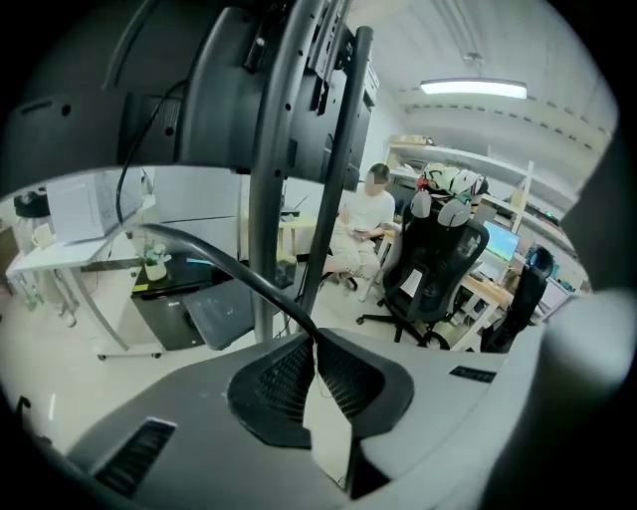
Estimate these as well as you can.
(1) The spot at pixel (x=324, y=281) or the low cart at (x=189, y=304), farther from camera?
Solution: The spot at pixel (x=324, y=281).
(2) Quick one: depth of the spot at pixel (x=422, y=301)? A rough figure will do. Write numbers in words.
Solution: Thirty-two inches.
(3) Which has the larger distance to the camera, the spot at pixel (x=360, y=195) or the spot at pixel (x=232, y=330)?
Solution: The spot at pixel (x=360, y=195).
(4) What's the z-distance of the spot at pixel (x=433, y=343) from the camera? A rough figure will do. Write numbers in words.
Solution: Thirty-four inches.
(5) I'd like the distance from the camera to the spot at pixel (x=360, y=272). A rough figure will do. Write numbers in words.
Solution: Fifty inches.
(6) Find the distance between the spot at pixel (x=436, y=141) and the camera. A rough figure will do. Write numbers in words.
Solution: Eighty-four inches.
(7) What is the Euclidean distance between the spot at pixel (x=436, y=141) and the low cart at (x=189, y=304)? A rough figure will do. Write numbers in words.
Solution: One hundred sixty inches.
